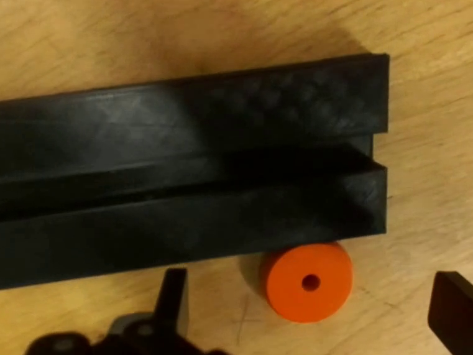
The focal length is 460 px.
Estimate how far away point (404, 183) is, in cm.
17.8
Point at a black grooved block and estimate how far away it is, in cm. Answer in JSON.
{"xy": [40, 138], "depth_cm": 14.4}
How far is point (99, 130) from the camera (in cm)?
14.5
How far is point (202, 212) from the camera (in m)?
0.159
